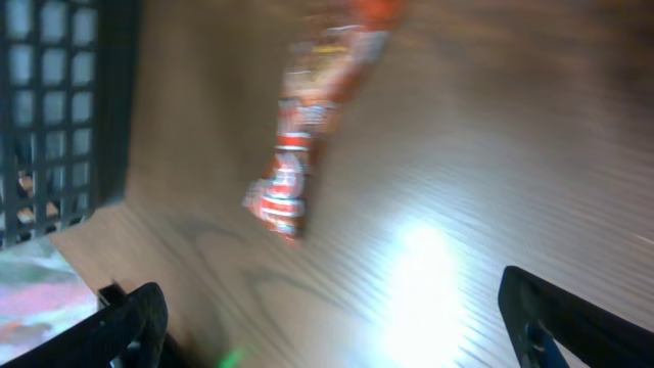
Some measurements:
Aim at the red snack packet image vertical direction: Up.
